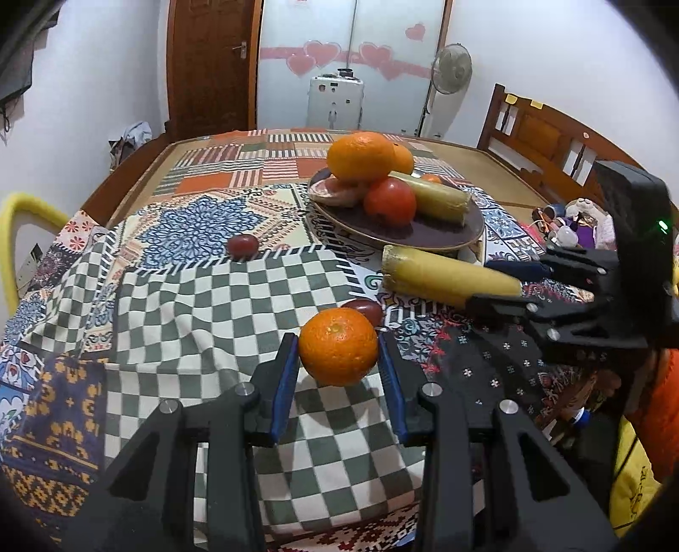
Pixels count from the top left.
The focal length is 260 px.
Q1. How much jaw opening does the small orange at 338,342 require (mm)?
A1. Just about 34 millimetres.

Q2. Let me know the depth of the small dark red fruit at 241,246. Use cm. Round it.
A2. Roughly 20 centimetres.

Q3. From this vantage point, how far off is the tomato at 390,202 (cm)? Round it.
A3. Around 22 centimetres.

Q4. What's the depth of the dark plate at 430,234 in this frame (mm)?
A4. Roughly 243 millimetres from the viewpoint.

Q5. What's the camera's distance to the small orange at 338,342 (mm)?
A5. It's about 104 millimetres away.

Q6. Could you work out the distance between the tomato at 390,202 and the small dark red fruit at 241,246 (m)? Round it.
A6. approx 0.13 metres

